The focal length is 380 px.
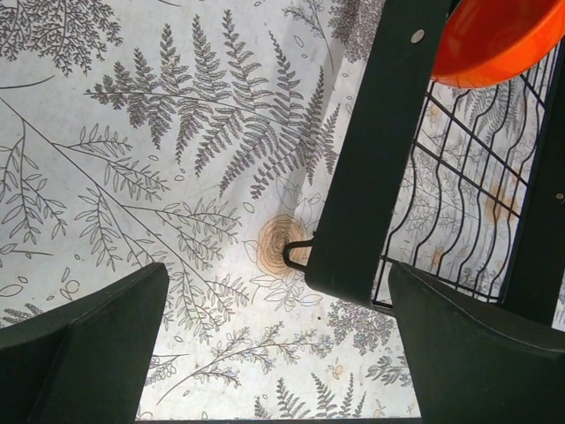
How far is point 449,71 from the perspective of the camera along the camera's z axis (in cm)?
23.6

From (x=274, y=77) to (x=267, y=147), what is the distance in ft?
0.139

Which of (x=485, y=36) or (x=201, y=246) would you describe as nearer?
(x=201, y=246)

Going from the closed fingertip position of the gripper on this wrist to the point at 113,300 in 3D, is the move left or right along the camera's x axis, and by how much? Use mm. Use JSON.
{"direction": "left", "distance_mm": 43}

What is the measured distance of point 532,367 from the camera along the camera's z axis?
6.3 cm

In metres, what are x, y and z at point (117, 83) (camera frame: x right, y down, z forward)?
(-0.078, -0.061, 0.179)

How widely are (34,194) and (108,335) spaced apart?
100 mm

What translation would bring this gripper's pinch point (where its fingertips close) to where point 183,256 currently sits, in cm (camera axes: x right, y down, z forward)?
(-5.3, 0.4, 5.7)

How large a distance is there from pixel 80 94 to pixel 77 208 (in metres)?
0.051

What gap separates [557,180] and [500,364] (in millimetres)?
401

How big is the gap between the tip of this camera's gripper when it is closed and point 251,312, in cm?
9.8

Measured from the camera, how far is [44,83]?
162 millimetres

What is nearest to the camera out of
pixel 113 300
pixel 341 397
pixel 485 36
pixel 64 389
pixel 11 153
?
pixel 64 389

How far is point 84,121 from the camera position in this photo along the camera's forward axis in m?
0.172

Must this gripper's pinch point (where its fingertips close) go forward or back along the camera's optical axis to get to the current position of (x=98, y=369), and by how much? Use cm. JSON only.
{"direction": "back", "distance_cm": 5.7}

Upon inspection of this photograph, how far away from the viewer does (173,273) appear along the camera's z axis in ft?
0.668

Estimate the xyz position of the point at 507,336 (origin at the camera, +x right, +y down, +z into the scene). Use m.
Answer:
(0.043, 0.024, 0.072)

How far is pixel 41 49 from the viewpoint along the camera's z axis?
0.160 meters

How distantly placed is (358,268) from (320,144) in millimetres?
98

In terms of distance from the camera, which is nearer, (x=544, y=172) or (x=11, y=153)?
(x=11, y=153)

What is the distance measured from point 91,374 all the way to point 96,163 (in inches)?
4.55

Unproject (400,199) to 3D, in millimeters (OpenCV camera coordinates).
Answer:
(97, -11, 312)

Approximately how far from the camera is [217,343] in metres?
0.224

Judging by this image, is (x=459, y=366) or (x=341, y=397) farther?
(x=341, y=397)

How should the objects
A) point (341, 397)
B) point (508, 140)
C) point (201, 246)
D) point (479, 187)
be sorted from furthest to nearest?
1. point (508, 140)
2. point (479, 187)
3. point (341, 397)
4. point (201, 246)

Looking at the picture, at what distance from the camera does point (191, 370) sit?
0.215 meters

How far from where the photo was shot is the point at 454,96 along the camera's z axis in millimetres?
345
